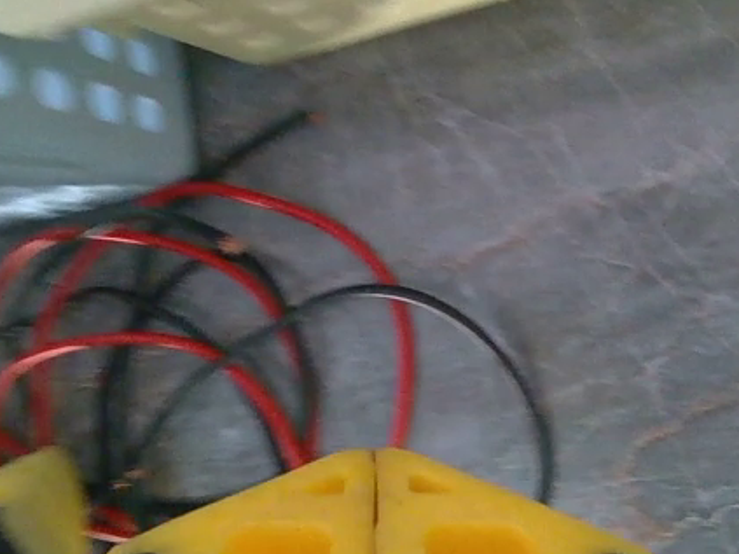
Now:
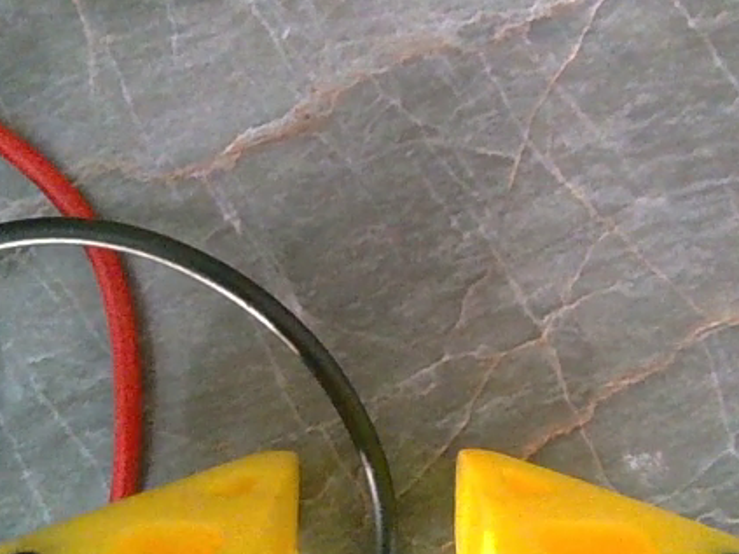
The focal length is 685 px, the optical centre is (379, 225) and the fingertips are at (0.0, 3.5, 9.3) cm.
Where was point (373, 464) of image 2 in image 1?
[540, 438]
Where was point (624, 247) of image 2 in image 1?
[701, 323]
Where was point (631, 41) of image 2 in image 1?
[706, 202]
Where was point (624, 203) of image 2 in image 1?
[700, 297]
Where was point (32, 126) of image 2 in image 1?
[367, 235]
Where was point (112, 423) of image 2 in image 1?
[394, 399]
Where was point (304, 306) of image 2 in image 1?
[506, 343]
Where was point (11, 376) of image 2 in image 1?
[341, 368]
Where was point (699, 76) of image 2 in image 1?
out of view
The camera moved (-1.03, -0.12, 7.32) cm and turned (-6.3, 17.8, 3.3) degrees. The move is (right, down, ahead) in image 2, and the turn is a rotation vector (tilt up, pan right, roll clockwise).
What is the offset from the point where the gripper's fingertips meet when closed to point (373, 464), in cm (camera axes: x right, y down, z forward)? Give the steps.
Same point in image 1: (540, 438)
Lens distortion: small
With the camera's turn undone = (540, 438) rotated by (6.3, -17.8, -3.3) degrees = (332, 350)
Disparity in y = 350 - 464 = -114 px
Pixels from centre = 350 - 225 = 125 px
Depth = (focal length * move down - pixels from centre * move ahead) / disparity = (685 * (-0.12) - 125 * 7.32) / (-114) = (-82.2 - 915) / (-114) = -997.2 / (-114) = 8.7 cm
Right of the camera = (x - centre x) * depth / focal length = (373 - 379) * 8.7 / 685 = -0.1 cm
Down from the camera = (y - centre y) * depth / focal length = (464 - 225) * 8.7 / 685 = 3.0 cm
From the fingertips = (right, down, depth) - fingertips = (-0.1, 3.0, 8.7) - (0.0, 3.5, 9.3) = (-0.1, -0.5, -0.6) cm
Between the fingers? yes
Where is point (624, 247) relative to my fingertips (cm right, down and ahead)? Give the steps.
Same point in image 1: (701, 323)
Lens distortion: small
With the camera's turn undone = (701, 323) rotated by (6.3, -17.8, -3.3) degrees = (469, 230)
Disparity in x = 469 - 624 = -155 px
Pixels from centre = 469 - 379 = 90 px
Depth = (focal length * move right - pixels from centre * move ahead) / disparity = (685 * (-1.03) - 90 * 7.32) / (-155) = (-705.55 - 658.8) / (-155) = -1364.35 / (-155) = 8.8 cm
Right of the camera = (x - centre x) * depth / focal length = (624 - 379) * 8.8 / 685 = 3.1 cm
Down from the camera = (y - centre y) * depth / focal length = (247 - 225) * 8.8 / 685 = 0.3 cm
From the fingertips = (right, down, depth) - fingertips = (3.1, 0.3, 8.8) - (0.0, 3.5, 9.3) = (3.1, -3.2, -0.5) cm
Between the fingers? no
